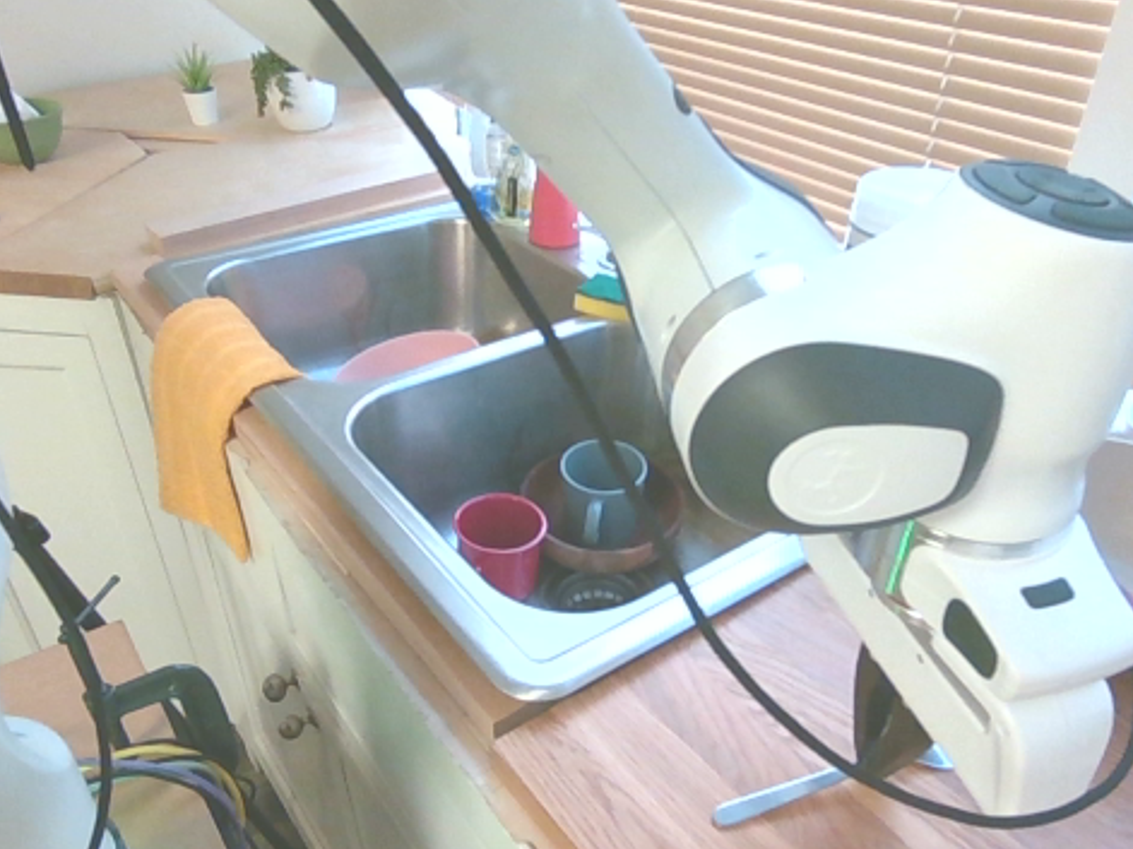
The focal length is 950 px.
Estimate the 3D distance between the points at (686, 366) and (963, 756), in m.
0.225
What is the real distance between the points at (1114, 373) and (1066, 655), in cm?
10.9
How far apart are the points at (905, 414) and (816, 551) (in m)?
0.225
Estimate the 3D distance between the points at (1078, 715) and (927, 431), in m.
0.149
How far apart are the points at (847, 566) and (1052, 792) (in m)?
0.145
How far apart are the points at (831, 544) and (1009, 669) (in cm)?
15.7
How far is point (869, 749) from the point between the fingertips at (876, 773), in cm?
2.1
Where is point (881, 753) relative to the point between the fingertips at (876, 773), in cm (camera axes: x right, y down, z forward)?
-0.9, -2.0, -3.2
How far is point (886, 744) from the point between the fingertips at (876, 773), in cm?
4.9
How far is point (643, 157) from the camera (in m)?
0.380
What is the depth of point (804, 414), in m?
0.315
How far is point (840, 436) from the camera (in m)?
0.319
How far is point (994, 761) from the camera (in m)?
0.402
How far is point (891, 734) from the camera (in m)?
0.500
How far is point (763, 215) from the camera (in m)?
0.388
